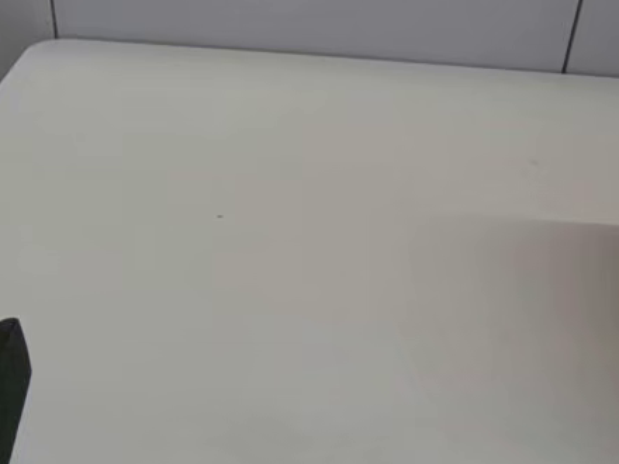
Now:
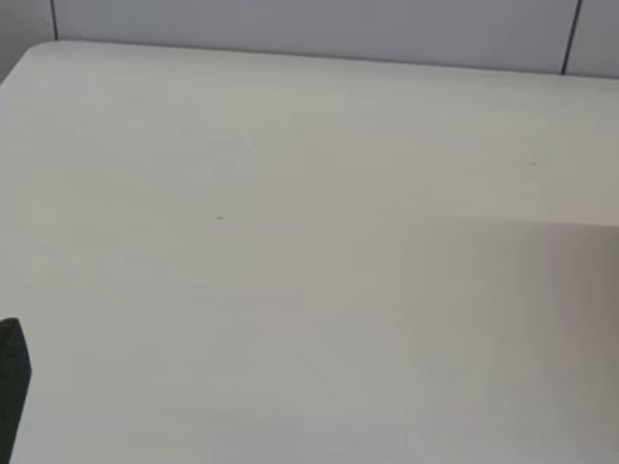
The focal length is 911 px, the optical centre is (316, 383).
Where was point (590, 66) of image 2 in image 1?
[591, 65]
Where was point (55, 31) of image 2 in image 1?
[55, 30]
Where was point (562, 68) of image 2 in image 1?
[563, 66]
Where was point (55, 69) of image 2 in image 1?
[55, 67]
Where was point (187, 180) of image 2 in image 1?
[187, 179]
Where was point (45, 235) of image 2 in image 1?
[45, 234]
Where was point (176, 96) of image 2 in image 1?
[176, 94]
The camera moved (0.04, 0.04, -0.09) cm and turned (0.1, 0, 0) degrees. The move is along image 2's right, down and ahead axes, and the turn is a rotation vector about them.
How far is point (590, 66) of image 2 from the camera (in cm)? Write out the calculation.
Same point in image 1: (591, 65)
Lens distortion: small
Corrected for the turn = (591, 65) rotated by (-0.1, 0, 0) degrees = (591, 67)
Shift in x = 591 − 590 = 1 px, too small to triangulate
Depth ≈ 70.7 cm
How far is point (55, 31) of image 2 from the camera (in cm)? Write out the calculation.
Same point in image 1: (55, 30)
Lens distortion: small
Corrected for the turn = (55, 30) rotated by (-0.1, 0, 0) degrees = (55, 32)
Shift in y = 32 − 31 = 1 px, too small to triangulate
Depth ≈ 69.8 cm
